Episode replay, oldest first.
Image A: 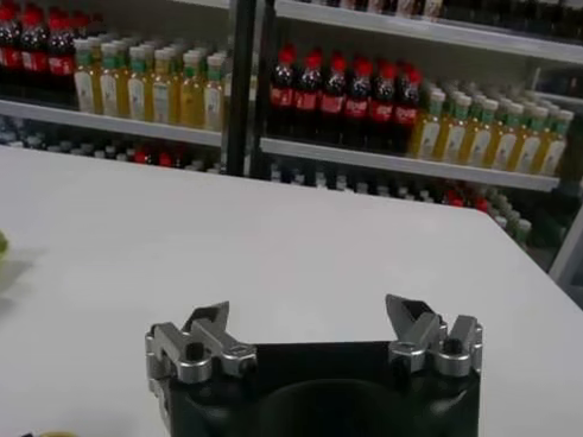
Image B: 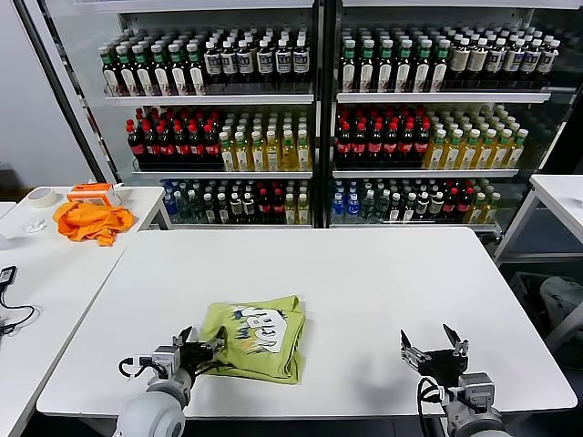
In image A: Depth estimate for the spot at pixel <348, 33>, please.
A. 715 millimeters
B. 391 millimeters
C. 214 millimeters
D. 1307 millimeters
D.
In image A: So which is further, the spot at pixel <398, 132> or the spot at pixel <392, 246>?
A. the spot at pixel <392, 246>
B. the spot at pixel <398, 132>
B.
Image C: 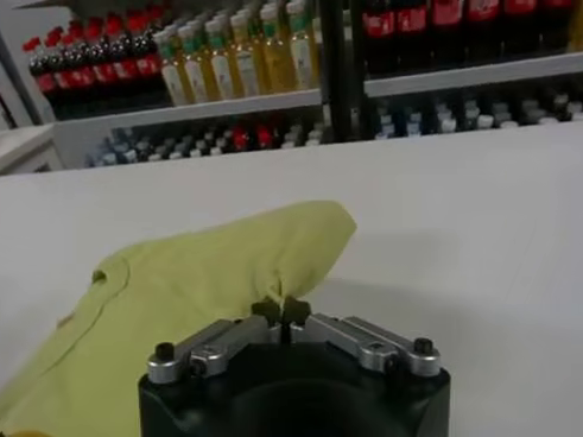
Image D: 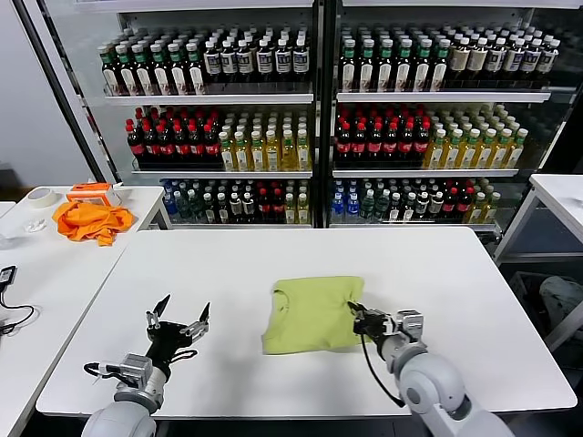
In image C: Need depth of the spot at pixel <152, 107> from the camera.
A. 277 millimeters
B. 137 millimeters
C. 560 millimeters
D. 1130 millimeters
D.
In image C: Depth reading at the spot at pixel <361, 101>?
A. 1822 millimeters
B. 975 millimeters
B.
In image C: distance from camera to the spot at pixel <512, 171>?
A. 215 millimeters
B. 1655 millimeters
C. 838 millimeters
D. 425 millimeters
D.
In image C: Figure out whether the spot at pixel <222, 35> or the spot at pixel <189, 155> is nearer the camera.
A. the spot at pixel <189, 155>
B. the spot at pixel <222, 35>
B.
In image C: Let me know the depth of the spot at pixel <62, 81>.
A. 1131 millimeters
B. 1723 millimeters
A.
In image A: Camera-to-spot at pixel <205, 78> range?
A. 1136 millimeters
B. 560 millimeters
A.
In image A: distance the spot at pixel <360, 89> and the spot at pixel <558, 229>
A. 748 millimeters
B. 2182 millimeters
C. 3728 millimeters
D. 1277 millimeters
A.
